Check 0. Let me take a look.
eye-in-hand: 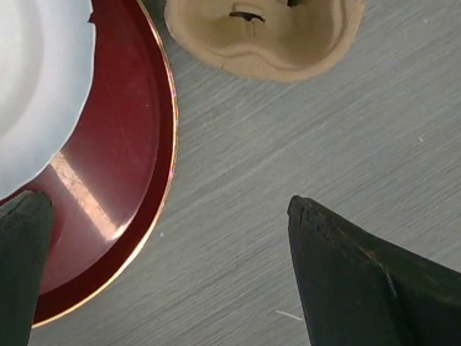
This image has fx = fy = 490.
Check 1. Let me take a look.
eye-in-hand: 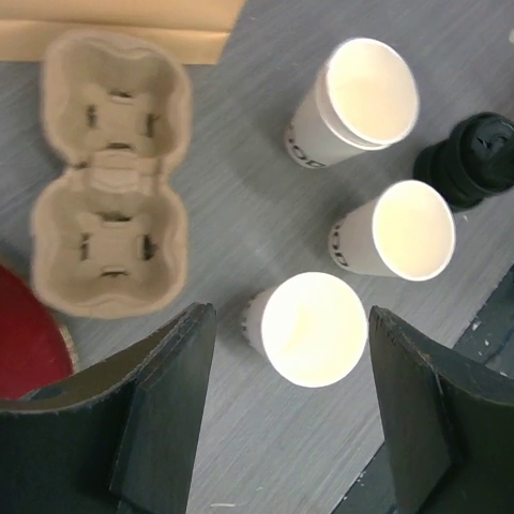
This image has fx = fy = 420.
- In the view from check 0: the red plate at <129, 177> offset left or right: left 3.1 cm
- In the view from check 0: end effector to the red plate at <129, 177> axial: 11.8 cm
